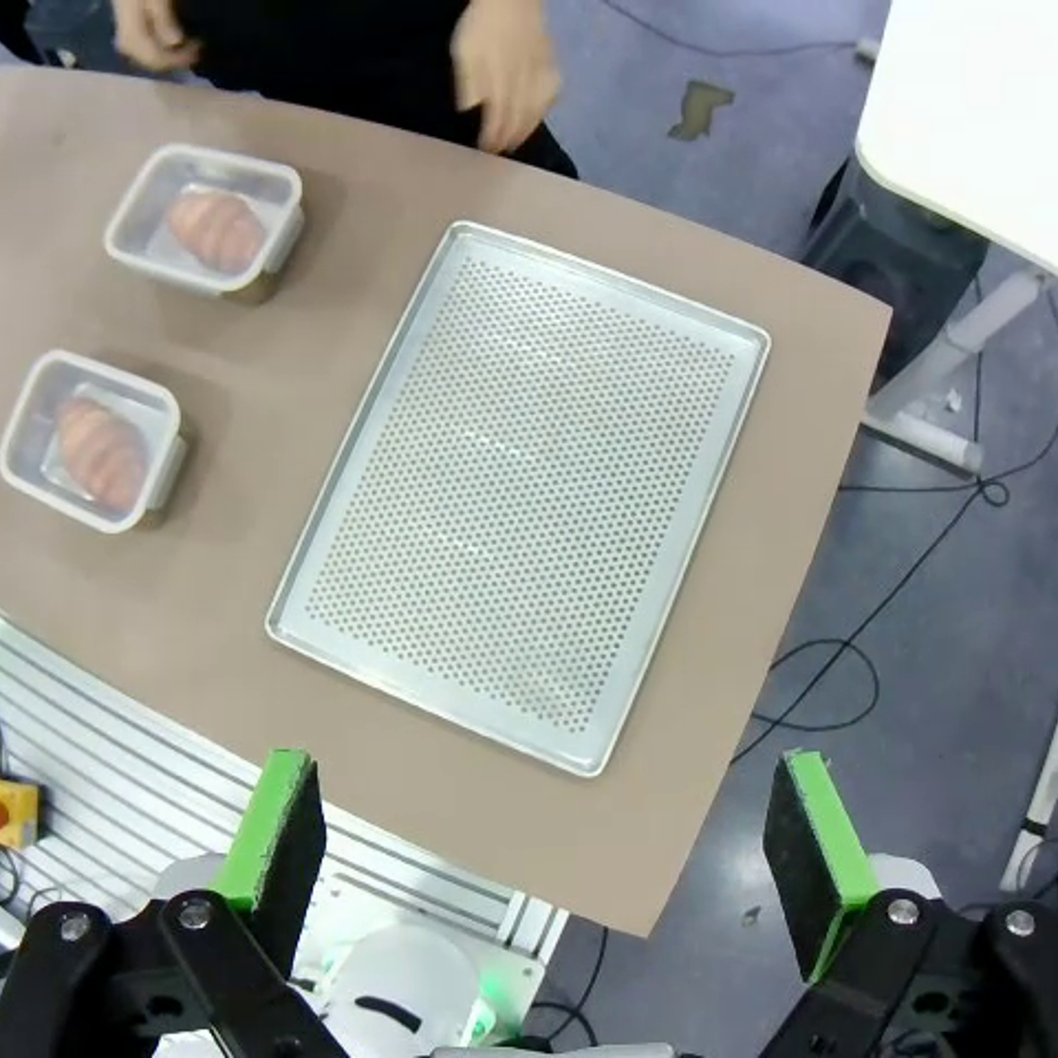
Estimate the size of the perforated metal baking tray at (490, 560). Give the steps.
Physical size ≈ 40.8 cm
Edges: (428, 709), (612, 273)
Apparent size = √((612 − 428)² + (709 − 273)²) = 473 px
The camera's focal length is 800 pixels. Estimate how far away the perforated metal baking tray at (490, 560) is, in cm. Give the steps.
Depth = focal length × physical size ÷ apparent size = 800 × 40.8 ÷ 473 = 69.0 cm
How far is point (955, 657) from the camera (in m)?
1.487
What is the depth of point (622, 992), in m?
1.430
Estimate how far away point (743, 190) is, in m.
1.653
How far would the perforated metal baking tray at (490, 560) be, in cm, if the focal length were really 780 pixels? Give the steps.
Depth = focal length × physical size ÷ apparent size = 780 × 40.8 ÷ 473 = 67.3 cm
